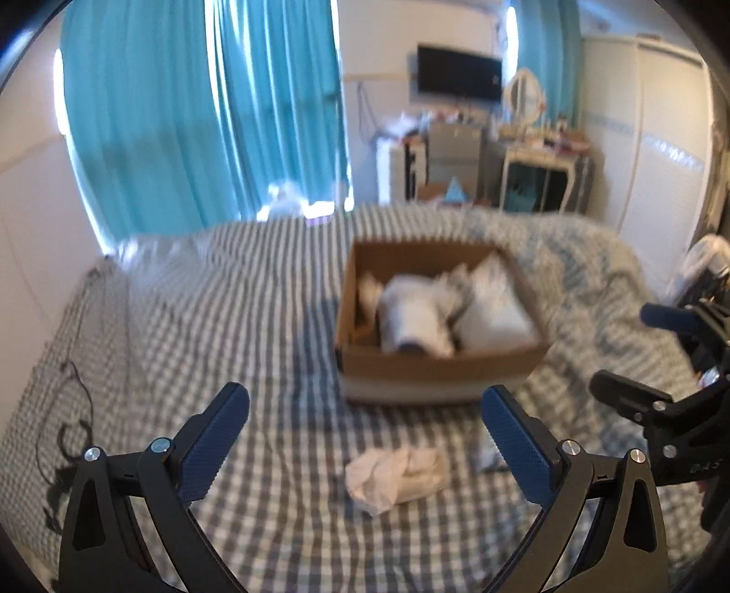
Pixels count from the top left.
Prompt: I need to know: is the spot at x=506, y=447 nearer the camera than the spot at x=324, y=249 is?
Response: Yes.

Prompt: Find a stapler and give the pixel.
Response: There isn't a stapler in this view.

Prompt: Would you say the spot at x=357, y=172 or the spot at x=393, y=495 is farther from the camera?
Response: Probably the spot at x=357, y=172.

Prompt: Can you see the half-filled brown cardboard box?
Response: Yes.

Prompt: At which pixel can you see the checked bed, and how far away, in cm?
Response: x=228, y=319, 39.0 cm

